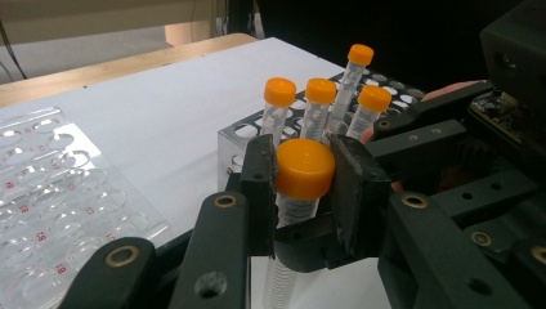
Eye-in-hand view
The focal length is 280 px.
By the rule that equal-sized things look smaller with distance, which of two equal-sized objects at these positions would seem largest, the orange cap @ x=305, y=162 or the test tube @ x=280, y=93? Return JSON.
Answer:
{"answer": "the orange cap"}
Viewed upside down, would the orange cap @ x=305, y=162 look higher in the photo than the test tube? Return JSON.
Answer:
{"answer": "yes"}
